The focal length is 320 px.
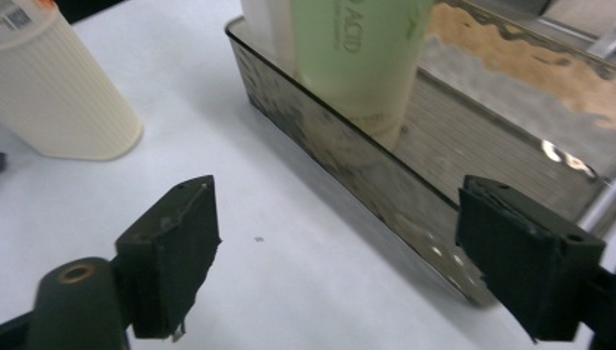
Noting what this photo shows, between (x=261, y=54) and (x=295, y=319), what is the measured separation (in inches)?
7.26

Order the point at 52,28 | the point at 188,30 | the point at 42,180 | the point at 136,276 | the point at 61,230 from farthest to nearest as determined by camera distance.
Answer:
1. the point at 188,30
2. the point at 42,180
3. the point at 61,230
4. the point at 52,28
5. the point at 136,276

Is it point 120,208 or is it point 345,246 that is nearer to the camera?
point 345,246

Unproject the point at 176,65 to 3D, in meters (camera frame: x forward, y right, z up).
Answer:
(0.342, -0.140, 0.116)

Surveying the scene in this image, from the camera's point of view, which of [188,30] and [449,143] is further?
[188,30]

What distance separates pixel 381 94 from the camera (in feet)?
0.611

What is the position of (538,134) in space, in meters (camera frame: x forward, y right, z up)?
(0.259, 0.187, 0.033)

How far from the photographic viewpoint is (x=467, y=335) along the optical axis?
0.191m

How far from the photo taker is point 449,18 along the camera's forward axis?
0.261 metres

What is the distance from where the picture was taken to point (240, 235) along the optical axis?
9.26 inches

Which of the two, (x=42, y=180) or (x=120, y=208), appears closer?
(x=120, y=208)

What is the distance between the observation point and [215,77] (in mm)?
327

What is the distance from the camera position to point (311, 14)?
15.5 centimetres

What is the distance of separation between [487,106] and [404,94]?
0.126m

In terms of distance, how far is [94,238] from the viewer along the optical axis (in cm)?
24.2

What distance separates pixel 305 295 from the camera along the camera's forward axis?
0.688 ft

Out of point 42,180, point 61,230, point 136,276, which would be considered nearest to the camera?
point 136,276

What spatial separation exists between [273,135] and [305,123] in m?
0.059

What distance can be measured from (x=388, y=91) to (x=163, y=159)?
0.647 feet

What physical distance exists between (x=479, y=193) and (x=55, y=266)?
28.0cm

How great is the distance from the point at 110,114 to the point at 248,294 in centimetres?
18.1

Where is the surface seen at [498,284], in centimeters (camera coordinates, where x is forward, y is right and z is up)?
(8.0, 4.7, -2.7)

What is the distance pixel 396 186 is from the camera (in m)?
0.184
